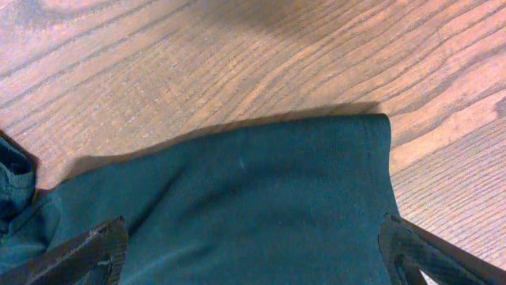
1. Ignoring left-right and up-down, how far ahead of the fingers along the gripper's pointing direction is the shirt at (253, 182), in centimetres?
11.5 centimetres from the fingertips.
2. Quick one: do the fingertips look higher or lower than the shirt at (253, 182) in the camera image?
In the camera image, the fingertips appear lower than the shirt at (253, 182).
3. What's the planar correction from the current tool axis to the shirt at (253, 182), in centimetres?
It's 0.2 centimetres right and 5.3 centimetres down.
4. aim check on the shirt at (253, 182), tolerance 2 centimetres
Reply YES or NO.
NO
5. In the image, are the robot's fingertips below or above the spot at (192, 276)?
In the image, the robot's fingertips are above the spot at (192, 276).
